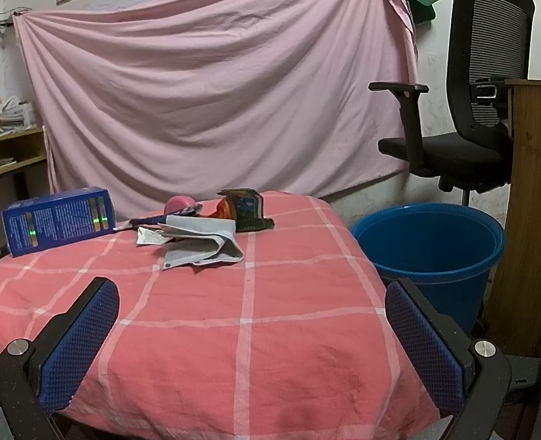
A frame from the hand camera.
Question: Tell me the distance from the viewpoint to the pink checked cloth near (242, 308).
Answer: 24.9cm

Question: Estimate the camera's range to the dark printed packet near (244, 207).
Answer: 40.7cm

Question: Tell me by how much the crumpled grey paper near (206, 246) is farther from the camera than the spot at pixel (215, 427).
Answer: 17.1cm

Question: Please give distance of the crumpled grey paper near (206, 246) from the spot at pixel (413, 340).
Answer: 27.1cm

Question: Which object has the greater depth, the blue bucket near (427, 251) or the black office chair near (469, 112)?
Answer: the black office chair

Question: Which is further into the scene, the spot at pixel (194, 335) or the spot at pixel (241, 288)?
Answer: the spot at pixel (241, 288)

Question: Is the spot at pixel (33, 77) or is the spot at pixel (114, 255) the farther one from the camera?
Answer: the spot at pixel (33, 77)

Question: Distance of the spot at pixel (257, 3) from the lens?
Answer: 105.9cm

